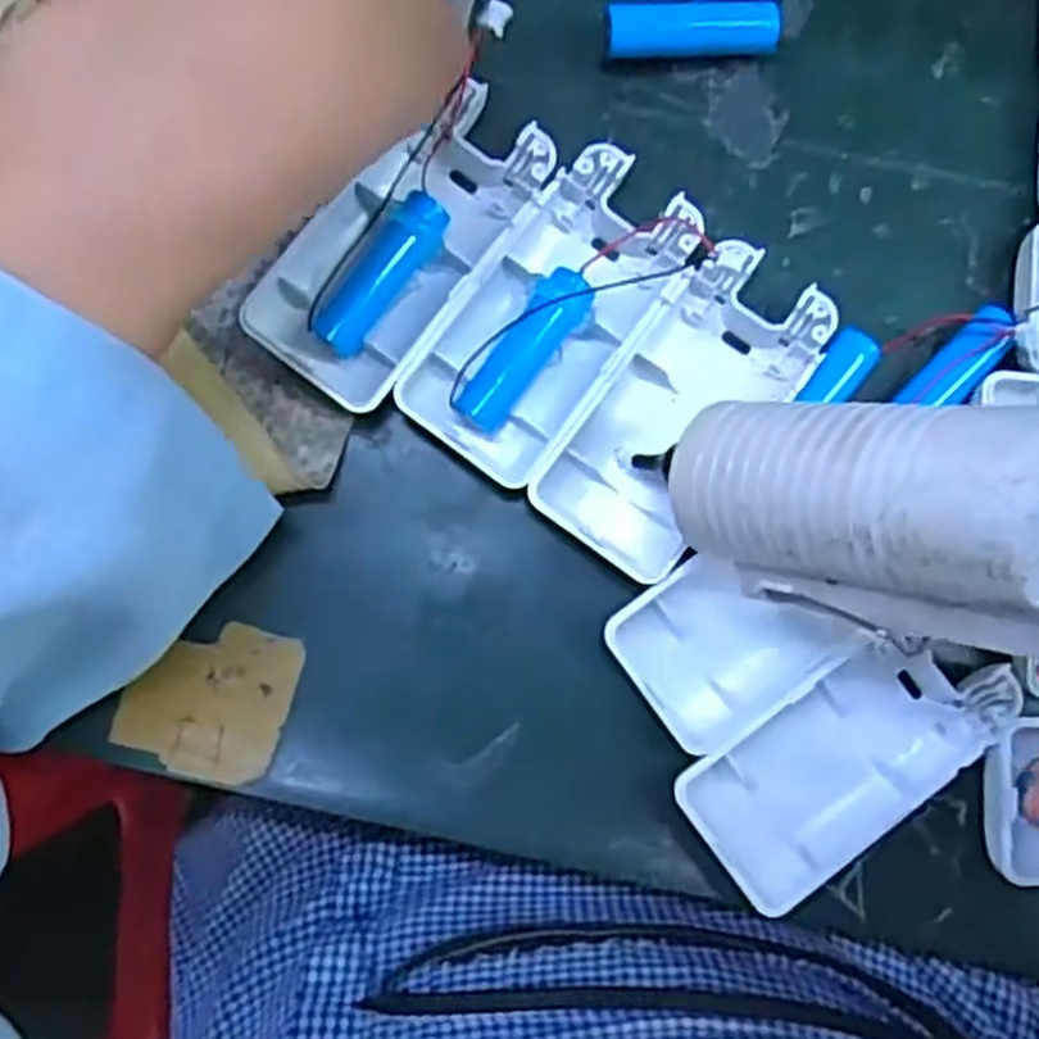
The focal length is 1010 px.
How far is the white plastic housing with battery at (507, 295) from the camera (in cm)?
27.9
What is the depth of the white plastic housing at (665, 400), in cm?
28.0
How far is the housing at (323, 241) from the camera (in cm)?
27.7
